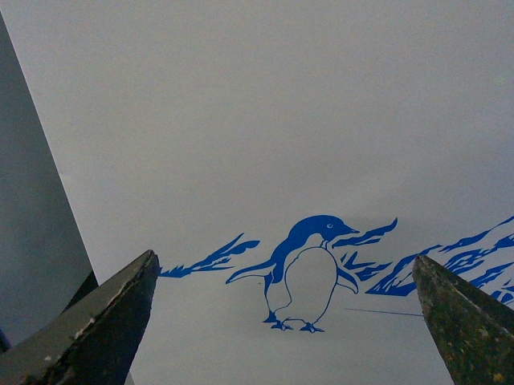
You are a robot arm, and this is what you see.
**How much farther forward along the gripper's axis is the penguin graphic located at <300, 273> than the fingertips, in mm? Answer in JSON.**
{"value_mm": 112}

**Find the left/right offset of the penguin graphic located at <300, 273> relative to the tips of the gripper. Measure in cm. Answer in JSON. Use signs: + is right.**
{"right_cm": 2.6}

